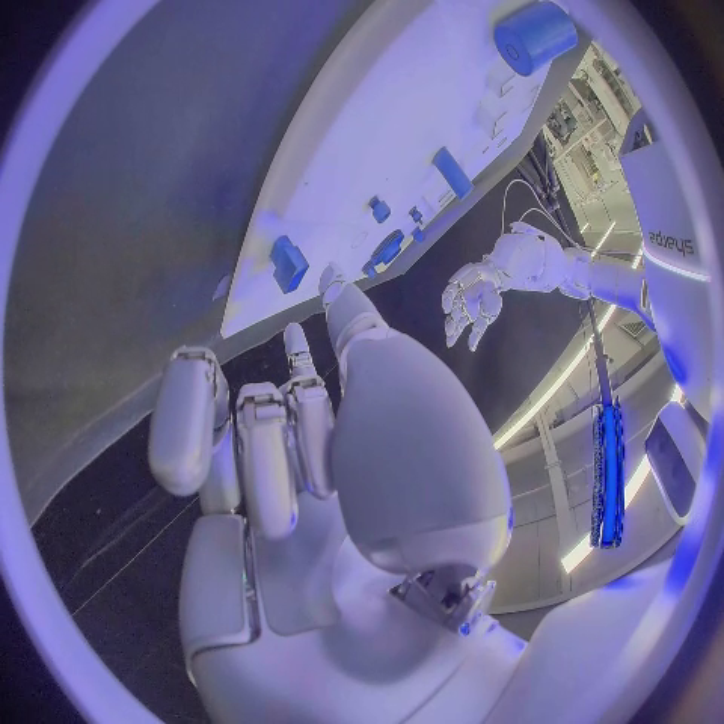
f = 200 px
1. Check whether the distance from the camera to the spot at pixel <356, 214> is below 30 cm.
yes
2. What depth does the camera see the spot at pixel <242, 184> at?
about 7.1 cm
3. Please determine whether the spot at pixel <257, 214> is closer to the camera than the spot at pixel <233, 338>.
yes
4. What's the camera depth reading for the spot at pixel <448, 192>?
about 25.3 cm
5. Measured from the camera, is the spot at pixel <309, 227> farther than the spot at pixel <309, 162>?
yes
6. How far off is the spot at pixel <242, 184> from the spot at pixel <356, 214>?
about 9.2 cm
